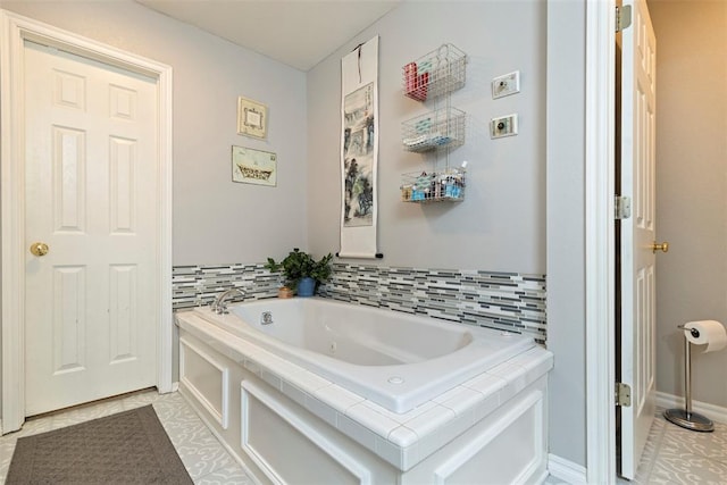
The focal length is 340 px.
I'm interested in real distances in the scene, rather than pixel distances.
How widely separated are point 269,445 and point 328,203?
175 centimetres

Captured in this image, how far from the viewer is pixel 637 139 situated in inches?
54.1

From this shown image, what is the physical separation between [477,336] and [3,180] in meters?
2.33

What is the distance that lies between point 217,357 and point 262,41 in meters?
2.15

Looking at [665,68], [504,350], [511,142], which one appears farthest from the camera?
[665,68]

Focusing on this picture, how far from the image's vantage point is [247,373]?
4.38 feet

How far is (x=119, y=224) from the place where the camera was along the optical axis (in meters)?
2.01

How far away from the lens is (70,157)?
186 cm

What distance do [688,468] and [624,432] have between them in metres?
0.35

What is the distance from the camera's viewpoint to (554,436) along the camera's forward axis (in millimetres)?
1320

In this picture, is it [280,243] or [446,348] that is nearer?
[446,348]

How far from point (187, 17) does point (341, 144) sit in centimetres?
124

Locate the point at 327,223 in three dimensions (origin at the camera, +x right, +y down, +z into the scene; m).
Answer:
(-0.28, -0.15, 2.62)

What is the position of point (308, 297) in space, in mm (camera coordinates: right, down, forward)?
(-418, 414, 2553)

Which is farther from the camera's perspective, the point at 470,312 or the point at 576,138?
the point at 470,312

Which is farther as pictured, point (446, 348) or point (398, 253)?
point (398, 253)

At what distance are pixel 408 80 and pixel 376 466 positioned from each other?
70.0 inches

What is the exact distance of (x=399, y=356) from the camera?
70.2 inches

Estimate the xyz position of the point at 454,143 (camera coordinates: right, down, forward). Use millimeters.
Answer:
(470, -508, 1729)

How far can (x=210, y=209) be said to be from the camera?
7.57 ft

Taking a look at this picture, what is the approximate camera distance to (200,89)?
2273mm

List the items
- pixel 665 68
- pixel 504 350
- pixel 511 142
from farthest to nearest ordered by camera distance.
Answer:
pixel 665 68 → pixel 511 142 → pixel 504 350

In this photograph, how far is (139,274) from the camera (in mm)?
2078
